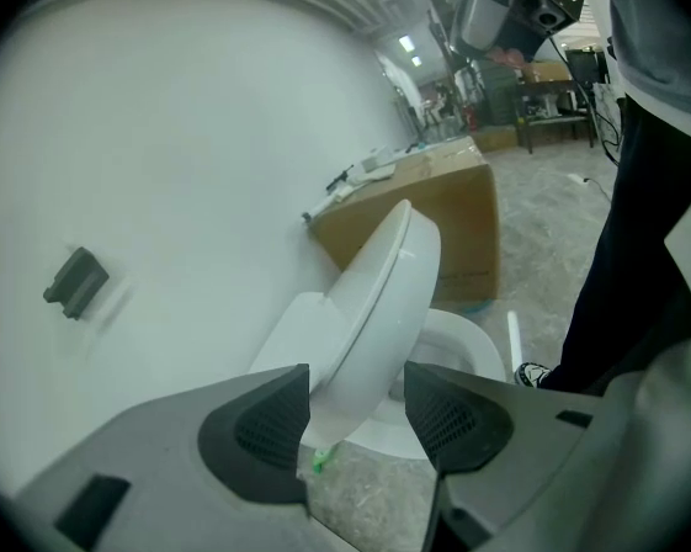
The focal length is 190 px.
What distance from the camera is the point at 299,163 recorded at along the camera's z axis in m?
0.913

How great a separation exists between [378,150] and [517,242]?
1.144 metres

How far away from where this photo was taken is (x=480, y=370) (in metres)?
0.263

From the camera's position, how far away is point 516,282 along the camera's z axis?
74.8cm

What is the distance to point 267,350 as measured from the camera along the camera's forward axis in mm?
582

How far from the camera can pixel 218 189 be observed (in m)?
0.597

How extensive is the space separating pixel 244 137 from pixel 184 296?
702mm

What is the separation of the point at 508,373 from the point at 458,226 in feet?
2.028

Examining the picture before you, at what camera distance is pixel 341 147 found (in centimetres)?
120.7

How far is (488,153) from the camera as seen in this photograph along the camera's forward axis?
196.9 centimetres

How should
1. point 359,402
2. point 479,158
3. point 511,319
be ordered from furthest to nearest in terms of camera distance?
1. point 511,319
2. point 479,158
3. point 359,402

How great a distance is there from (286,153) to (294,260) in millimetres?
563

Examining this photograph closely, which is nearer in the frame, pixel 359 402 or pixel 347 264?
pixel 359 402

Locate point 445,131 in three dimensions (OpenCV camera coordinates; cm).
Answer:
(172.3, -255.8, 252.4)

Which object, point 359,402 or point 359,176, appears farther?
point 359,176

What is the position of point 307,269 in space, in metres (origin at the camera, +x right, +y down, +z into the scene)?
(-0.190, -0.033, 0.917)

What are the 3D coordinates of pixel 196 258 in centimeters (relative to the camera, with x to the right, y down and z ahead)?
(-50.4, -5.9, 54.0)

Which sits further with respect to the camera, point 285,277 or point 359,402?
point 285,277

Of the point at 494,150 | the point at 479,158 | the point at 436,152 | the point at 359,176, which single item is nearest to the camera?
the point at 479,158

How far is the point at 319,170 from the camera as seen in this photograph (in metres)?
1.027

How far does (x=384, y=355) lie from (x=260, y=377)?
0.064 meters

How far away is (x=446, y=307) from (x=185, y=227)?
3.892 feet

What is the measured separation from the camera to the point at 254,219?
0.715 meters
